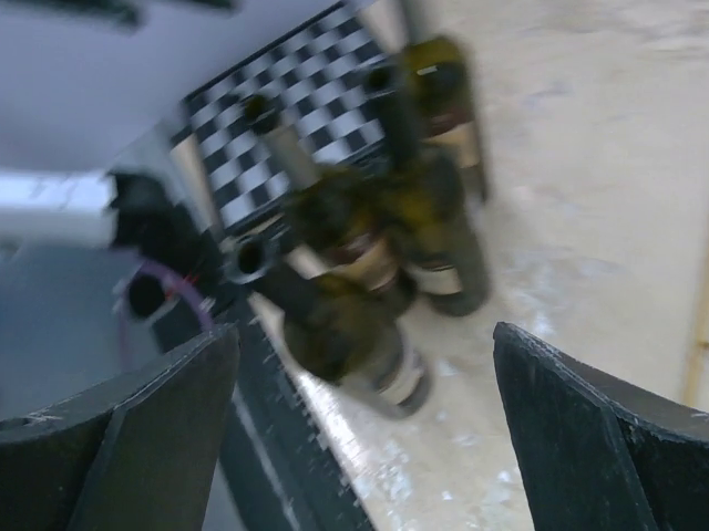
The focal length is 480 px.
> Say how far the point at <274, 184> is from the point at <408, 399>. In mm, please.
345mm.
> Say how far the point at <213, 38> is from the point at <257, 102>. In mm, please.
544mm.
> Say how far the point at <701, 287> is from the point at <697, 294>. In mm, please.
9mm.
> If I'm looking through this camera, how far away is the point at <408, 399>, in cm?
42.5cm.
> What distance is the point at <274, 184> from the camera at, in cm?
63.6cm.
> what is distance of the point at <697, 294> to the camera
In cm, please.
42.8cm.
